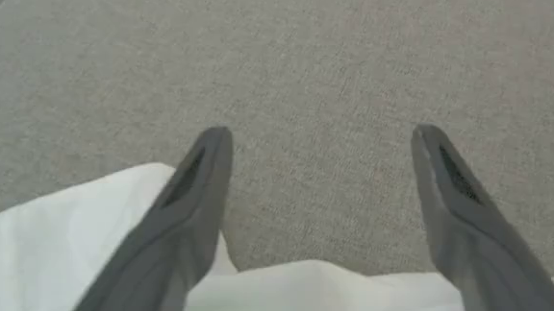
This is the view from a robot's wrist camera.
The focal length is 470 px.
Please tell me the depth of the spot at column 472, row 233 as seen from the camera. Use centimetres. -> 7.4cm
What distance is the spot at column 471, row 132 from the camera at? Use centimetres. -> 24.4cm
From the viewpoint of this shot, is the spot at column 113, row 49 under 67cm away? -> yes
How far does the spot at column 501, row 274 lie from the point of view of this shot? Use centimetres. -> 6.8cm
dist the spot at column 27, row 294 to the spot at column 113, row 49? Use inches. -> 5.6in
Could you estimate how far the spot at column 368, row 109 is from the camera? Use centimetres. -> 25.3cm
